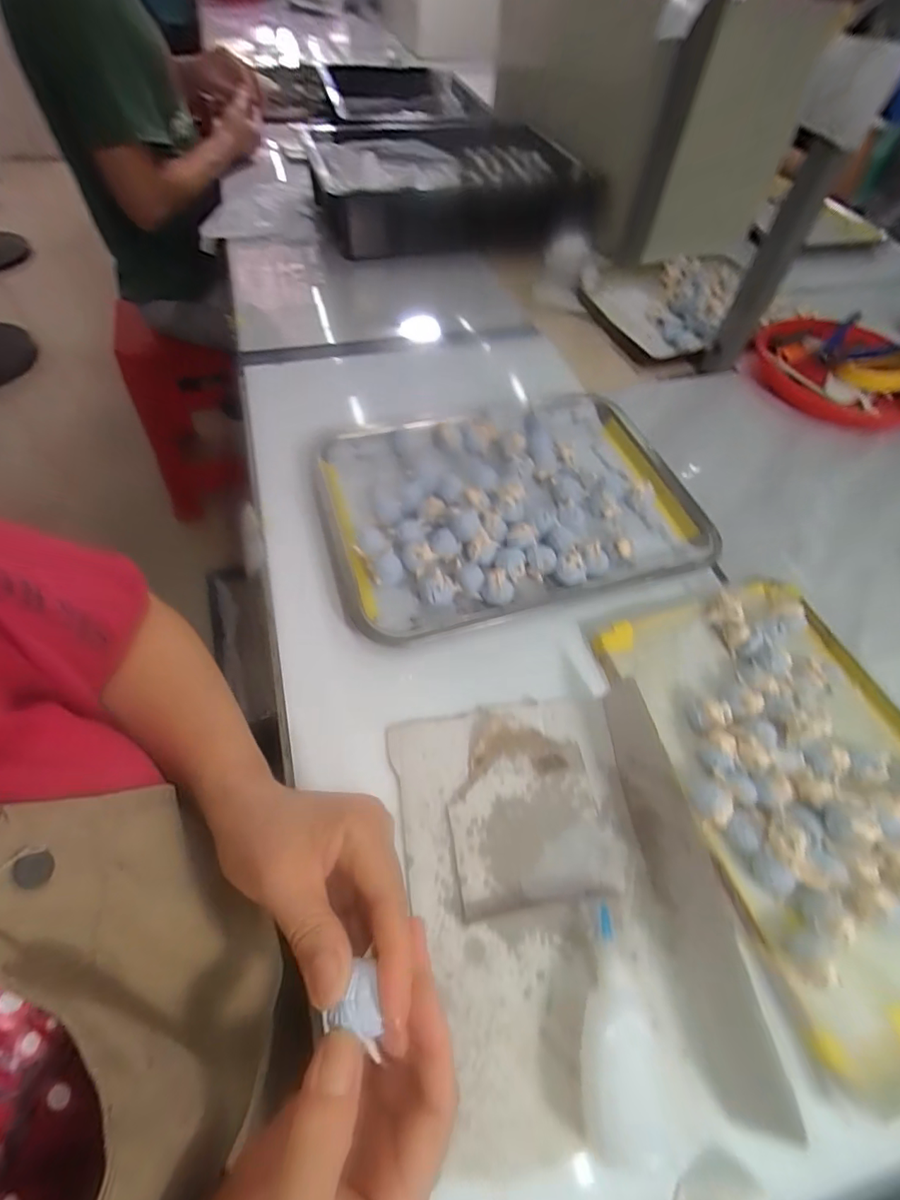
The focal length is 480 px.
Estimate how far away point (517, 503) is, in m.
0.456
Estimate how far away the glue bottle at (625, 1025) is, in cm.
26.1
